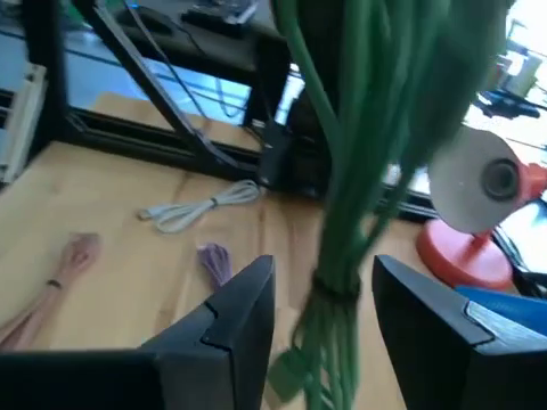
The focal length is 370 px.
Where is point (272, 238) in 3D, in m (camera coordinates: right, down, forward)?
(0.000, 0.046, 0.505)

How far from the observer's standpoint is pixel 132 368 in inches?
1.40

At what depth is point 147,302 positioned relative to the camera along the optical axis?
1.258 feet

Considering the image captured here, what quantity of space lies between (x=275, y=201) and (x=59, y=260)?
29.4 centimetres

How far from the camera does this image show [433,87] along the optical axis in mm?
80

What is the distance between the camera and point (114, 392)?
3.7 centimetres

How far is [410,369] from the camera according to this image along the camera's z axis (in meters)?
0.08

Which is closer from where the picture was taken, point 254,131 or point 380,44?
point 380,44

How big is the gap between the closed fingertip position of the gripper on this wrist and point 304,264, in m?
0.38

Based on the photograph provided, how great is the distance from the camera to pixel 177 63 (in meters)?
0.83

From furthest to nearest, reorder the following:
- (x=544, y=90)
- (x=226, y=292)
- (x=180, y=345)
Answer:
(x=544, y=90)
(x=226, y=292)
(x=180, y=345)

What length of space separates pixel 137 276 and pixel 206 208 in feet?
0.46

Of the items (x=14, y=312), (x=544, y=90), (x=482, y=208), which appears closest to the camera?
(x=14, y=312)

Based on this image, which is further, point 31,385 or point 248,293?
point 248,293

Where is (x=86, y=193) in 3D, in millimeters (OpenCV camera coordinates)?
(-238, -15, 482)

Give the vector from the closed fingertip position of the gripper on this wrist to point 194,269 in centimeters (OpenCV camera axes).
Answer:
(-10.7, 5.6, 32.4)

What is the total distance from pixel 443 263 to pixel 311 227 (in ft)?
0.66

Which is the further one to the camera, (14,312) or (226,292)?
(14,312)

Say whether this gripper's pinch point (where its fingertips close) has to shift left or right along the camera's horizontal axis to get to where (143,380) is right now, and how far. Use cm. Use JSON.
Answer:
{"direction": "left", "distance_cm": 2.9}

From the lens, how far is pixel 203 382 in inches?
1.83

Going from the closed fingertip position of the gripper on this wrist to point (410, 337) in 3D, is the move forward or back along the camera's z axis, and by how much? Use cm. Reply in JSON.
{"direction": "back", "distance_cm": 3.0}

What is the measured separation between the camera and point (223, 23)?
35.74 inches

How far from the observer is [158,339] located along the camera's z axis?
0.06 metres

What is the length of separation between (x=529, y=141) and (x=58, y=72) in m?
4.13

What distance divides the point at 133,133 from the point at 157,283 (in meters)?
0.28

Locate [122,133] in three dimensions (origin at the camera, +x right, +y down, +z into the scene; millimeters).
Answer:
(-232, -110, 581)

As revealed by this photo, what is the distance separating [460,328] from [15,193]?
51.8 cm
